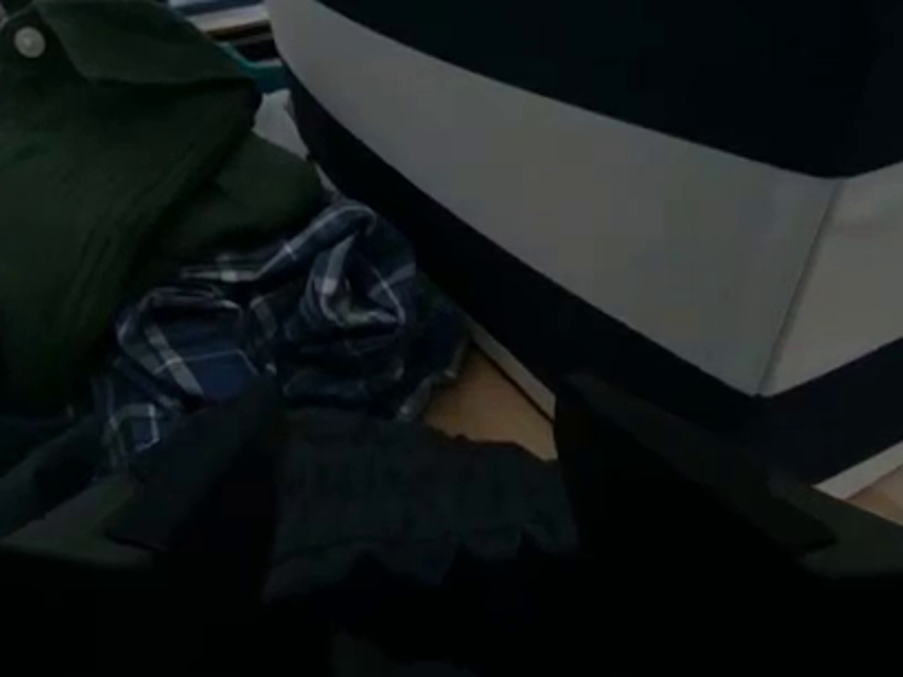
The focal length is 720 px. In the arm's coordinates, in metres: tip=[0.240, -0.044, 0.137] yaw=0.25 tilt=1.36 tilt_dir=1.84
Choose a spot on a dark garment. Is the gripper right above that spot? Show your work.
Dark garment: at (390, 512)
Where the gripper would land: (430, 669)
Gap right in the picture ≈ -0.006 m
Gap up in the picture ≈ 0.024 m
Picture right, in the arm's axes = (cos(yaw), sin(yaw)) = (cos(0.25), sin(0.25)) = (0.969, 0.247)
Picture up, in the arm's axes = (-sin(yaw), cos(yaw)) = (-0.247, 0.969)
Move = gap right × picture right + gap up × picture up = -0.006 × (0.969, 0.247) + 0.024 × (-0.247, 0.969) = (-0.012, 0.022) m
Goal = tip + move = (0.240, -0.044) + (-0.012, 0.022) = (0.228, -0.022) m
Length of the move = √((-0.012)² + 0.022²) = 0.025 m
Lined up (within 0.02 m)? 0.025 ≥ 0.02, so no
